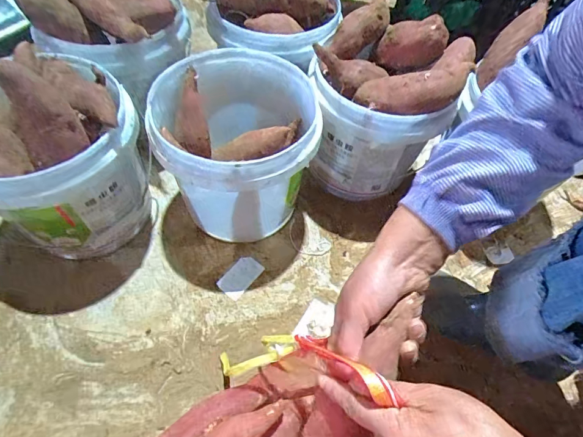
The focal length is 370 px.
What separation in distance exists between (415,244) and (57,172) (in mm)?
348

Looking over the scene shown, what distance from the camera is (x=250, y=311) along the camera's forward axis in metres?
0.50

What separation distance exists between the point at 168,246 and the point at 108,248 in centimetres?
8.2

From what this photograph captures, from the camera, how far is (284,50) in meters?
0.53

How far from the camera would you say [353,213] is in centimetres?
59.6

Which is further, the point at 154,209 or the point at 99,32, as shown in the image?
the point at 154,209

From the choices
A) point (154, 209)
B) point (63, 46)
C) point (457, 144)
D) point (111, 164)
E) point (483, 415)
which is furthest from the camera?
point (154, 209)

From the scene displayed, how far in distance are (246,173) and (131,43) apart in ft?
0.85

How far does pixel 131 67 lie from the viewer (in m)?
0.51

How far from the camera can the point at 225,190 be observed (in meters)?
0.41

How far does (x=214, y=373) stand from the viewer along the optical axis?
452 mm

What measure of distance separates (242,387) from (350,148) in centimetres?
33.1

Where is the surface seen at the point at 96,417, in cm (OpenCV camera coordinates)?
(-22.3, 22.8, 42.1)

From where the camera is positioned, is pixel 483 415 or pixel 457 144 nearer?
pixel 483 415

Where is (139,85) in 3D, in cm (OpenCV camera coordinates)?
(-22.6, -19.9, 54.7)

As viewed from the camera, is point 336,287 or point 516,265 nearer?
point 516,265

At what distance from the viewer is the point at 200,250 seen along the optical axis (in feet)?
1.79

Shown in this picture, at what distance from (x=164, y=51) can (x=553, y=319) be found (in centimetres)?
54.3

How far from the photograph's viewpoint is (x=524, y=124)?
27.9 centimetres

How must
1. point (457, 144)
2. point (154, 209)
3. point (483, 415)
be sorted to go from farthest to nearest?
point (154, 209)
point (457, 144)
point (483, 415)

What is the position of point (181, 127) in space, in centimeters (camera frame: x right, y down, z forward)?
(-14.7, -12.1, 49.0)

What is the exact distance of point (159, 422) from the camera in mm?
422

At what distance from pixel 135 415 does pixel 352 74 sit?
503 millimetres
